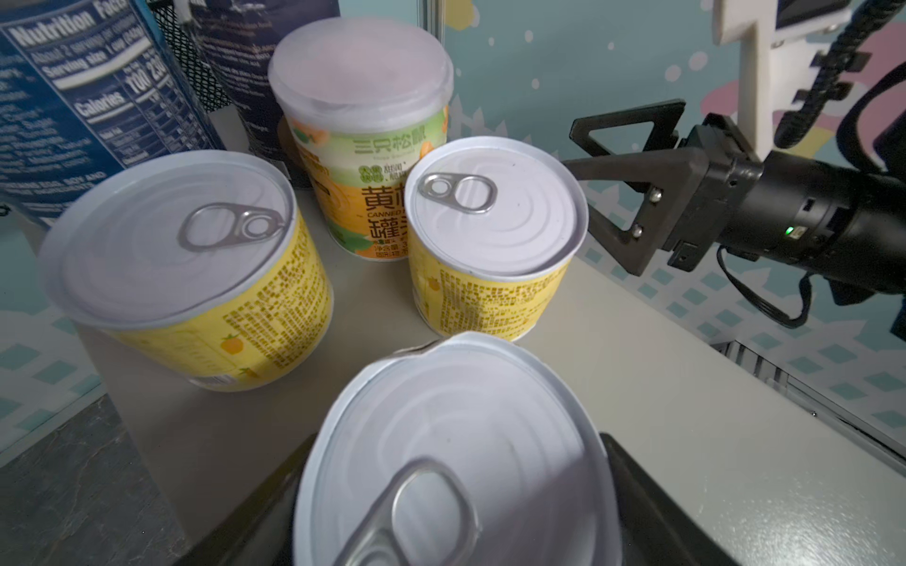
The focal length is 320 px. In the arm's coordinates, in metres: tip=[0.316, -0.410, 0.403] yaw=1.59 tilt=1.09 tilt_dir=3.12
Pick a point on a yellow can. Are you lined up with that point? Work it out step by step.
Yellow can: at (495, 201)
Spot straight below the gripper: (449, 473)
Gap right in the picture ≈ 0.017 m
Gap up in the picture ≈ 0.085 m
Picture right, in the arm's axes = (cos(yaw), sin(yaw)) = (cos(1.59), sin(1.59)) = (-0.019, 1.000)
Picture up, in the arm's axes = (-sin(yaw), cos(yaw)) = (-1.000, -0.019)
Move = gap right × picture right + gap up × picture up = 0.017 × (-0.019, 1.000) + 0.085 × (-1.000, -0.019) = (-0.085, 0.015) m
New position = tip + move = (0.316, -0.410) + (-0.085, 0.015) = (0.231, -0.395) m
Length of the move = √((-0.085)² + 0.015²) = 0.086 m
Lined up (within 0.02 m)? 0.086 ≥ 0.02, so no
